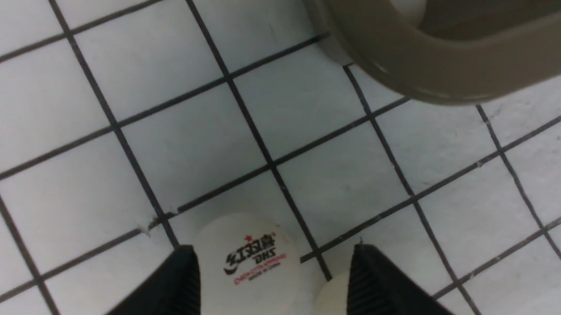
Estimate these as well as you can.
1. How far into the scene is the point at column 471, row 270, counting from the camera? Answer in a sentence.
From the lens, the point at column 471, row 270 is about 19.7 centimetres away.
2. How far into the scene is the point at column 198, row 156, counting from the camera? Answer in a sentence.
From the lens, the point at column 198, row 156 is about 17.9 centimetres away.
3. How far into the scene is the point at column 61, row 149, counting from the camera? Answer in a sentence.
From the lens, the point at column 61, row 149 is about 16.9 centimetres away.
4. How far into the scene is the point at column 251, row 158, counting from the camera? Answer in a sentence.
From the lens, the point at column 251, row 158 is about 18.4 centimetres away.
